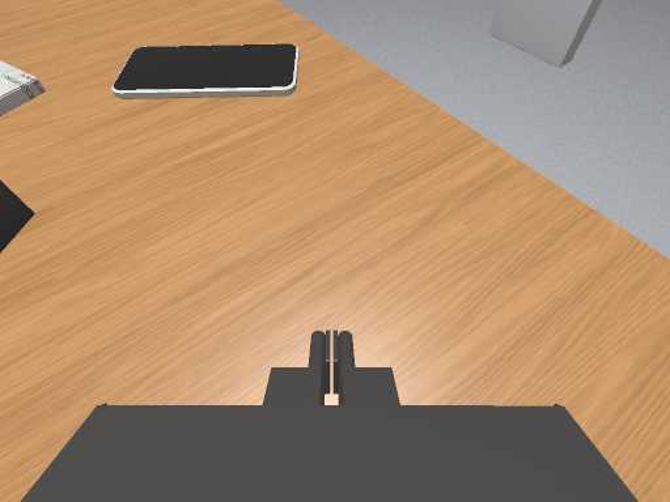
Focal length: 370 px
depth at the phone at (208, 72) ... 12.7 in
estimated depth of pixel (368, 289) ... 8.1 in
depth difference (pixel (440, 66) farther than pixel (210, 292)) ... 66.3 in
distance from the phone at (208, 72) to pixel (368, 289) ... 9.8 in
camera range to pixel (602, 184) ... 54.9 in
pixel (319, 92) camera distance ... 12.5 in
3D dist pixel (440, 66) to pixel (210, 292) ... 80.3 in
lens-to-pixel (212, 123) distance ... 11.6 in
